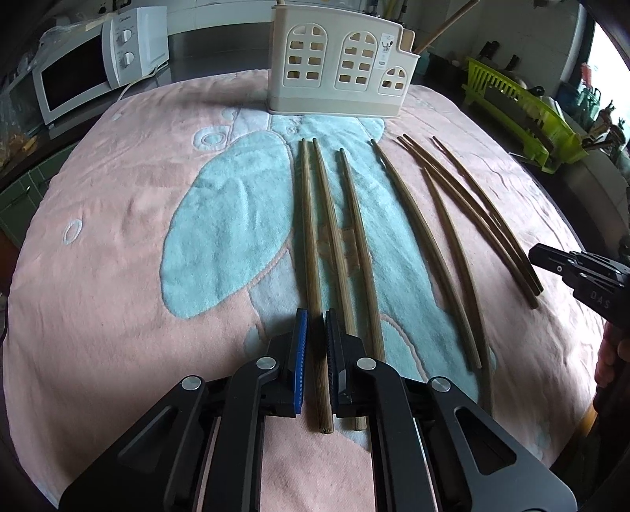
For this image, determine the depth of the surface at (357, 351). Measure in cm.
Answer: 8.6 cm
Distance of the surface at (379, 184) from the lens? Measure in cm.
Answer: 20.2 cm
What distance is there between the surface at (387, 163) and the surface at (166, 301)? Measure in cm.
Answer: 21.8 cm
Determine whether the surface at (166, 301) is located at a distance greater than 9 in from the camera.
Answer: No
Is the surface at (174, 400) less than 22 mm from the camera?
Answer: No
